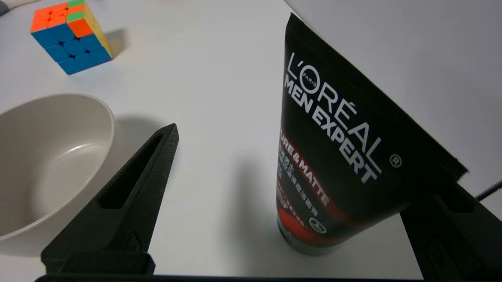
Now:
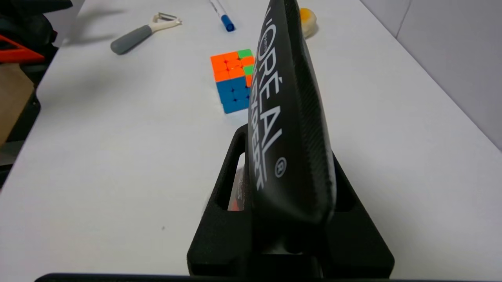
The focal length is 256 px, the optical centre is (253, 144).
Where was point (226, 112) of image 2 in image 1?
[67, 72]
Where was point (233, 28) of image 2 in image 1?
out of view
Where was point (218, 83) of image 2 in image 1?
[34, 33]
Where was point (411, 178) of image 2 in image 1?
[253, 104]
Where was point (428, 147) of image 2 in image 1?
[277, 73]
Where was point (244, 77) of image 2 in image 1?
[66, 25]
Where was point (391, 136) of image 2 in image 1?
[241, 69]
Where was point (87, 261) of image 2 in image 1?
out of view
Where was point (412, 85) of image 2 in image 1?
[272, 19]
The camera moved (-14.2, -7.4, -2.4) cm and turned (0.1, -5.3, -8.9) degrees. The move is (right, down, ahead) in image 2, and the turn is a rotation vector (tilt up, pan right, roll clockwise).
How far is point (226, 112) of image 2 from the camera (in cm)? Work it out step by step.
Same point in image 1: (67, 72)
Lens distortion: small
Corrected for the turn = (67, 72) rotated by (-0.1, 5.3, 8.9) degrees = (113, 52)
Disparity in x = 113 - 226 = -113 px
Pixels from centre = 113 - 253 = -140 px
Depth = (focal length * move right - pixels from centre * move ahead) / disparity = (256 * (-14.2) - (-140) * (-2.4)) / (-113) = (-3635.2 - 336) / (-113) = -3971.2 / (-113) = 35.1 cm
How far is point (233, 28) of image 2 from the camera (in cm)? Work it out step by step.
Same point in image 1: out of view, so can't triangulate
Depth ~ 48.4 cm
